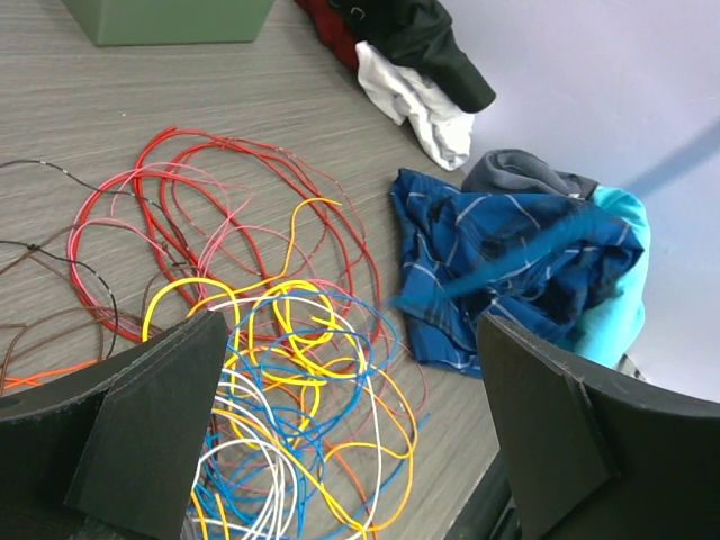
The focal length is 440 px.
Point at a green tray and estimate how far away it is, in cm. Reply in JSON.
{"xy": [108, 21], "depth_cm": 37.3}
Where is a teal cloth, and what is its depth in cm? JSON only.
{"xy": [609, 326], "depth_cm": 44.9}
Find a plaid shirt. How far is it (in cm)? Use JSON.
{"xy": [456, 231], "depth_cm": 45.9}
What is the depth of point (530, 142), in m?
0.632
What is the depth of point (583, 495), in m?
0.080
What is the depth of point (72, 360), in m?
0.263
